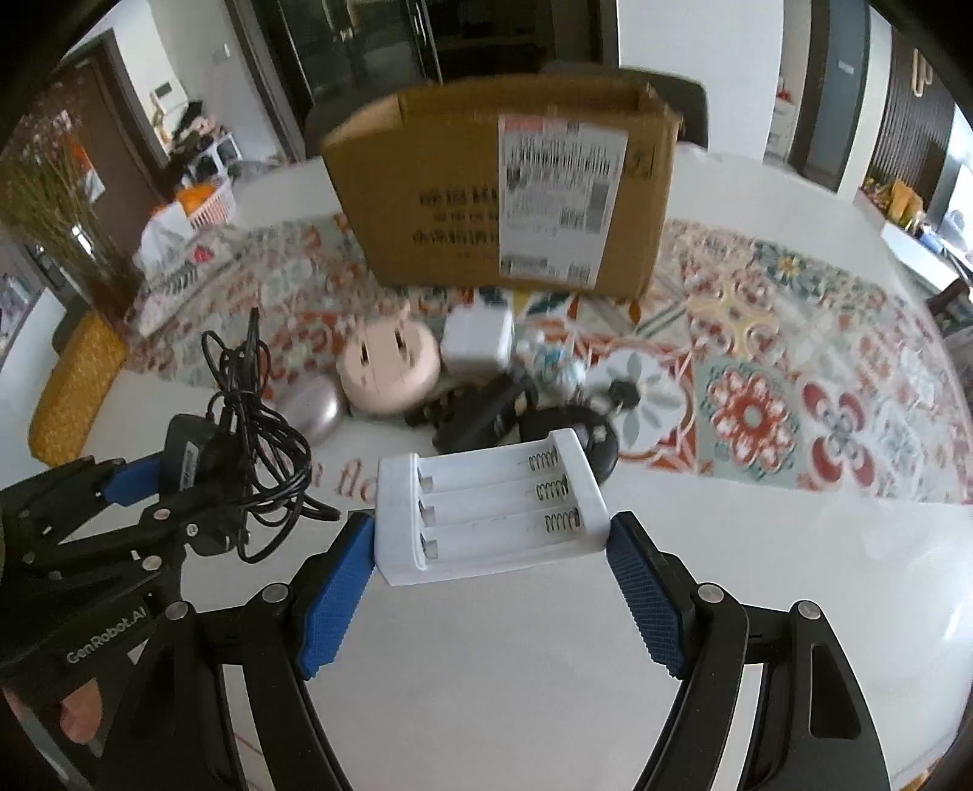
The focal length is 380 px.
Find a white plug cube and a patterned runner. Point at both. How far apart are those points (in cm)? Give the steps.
White plug cube: pixel (477, 345), depth ~ 23.8 cm
Patterned runner: pixel (790, 390), depth ~ 22.0 cm
Gap in the image plane ~ 24.0 cm
Depth gap = 23.8 - 22.0 = 1.8 cm
Straight-line distance = sqrt(gap in the image plane**2 + depth gap**2) = sqrt(24.0**2 + 1.8**2) = 24.1 cm
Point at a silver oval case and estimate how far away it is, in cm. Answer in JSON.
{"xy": [312, 411], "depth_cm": 23.5}
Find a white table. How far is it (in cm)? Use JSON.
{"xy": [486, 668], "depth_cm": 17.0}
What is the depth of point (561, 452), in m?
0.124
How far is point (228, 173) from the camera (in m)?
1.284
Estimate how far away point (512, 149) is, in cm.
17.9
